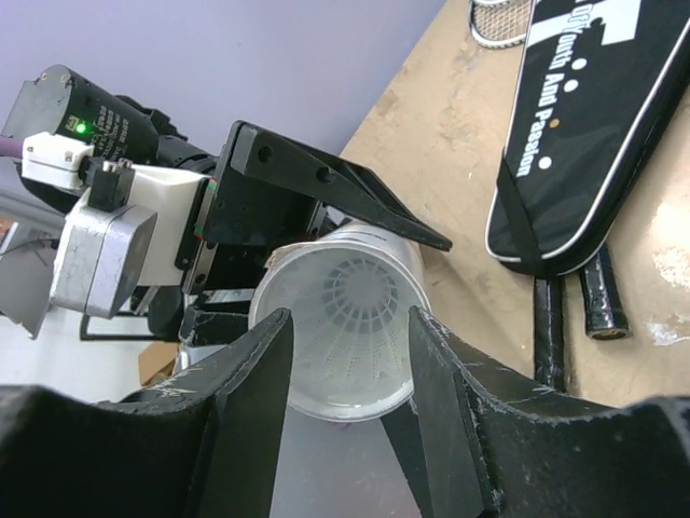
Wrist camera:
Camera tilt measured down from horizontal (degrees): 35
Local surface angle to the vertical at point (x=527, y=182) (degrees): 84
